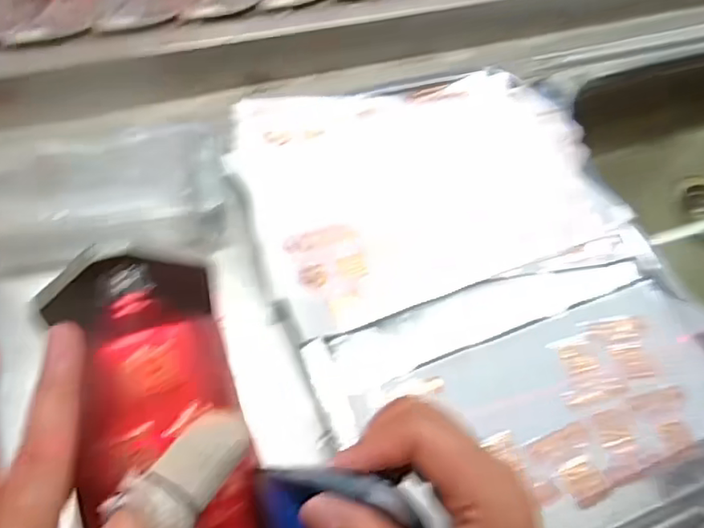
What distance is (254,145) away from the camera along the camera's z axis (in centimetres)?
46.5

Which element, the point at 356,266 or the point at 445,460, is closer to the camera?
the point at 445,460

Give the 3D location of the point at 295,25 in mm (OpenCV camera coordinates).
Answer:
(-54, -229, 526)

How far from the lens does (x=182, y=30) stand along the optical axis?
49.6 centimetres

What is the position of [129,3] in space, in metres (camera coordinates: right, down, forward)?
(-0.209, -0.245, 0.503)

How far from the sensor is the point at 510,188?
497 millimetres

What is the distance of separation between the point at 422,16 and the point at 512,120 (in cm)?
15.8

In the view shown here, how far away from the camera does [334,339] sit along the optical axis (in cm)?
40.8

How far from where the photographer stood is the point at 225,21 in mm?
511

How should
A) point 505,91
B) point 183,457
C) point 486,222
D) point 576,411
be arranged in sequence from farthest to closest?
point 505,91
point 486,222
point 576,411
point 183,457

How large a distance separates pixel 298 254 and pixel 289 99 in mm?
160

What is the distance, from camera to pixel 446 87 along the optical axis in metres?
0.531

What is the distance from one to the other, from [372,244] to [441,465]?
0.229m

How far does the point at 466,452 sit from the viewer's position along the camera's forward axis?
0.818ft

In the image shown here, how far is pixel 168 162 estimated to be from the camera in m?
0.438

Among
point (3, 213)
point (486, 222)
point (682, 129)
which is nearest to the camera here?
point (3, 213)

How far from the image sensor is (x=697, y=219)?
67.6 cm

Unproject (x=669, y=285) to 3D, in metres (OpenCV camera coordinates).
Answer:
(0.240, 0.011, 0.472)

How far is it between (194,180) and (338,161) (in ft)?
0.412

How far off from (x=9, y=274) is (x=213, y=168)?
0.521 ft

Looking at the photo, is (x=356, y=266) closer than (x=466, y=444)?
No

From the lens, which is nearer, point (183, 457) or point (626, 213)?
point (183, 457)

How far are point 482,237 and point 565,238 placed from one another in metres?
0.065
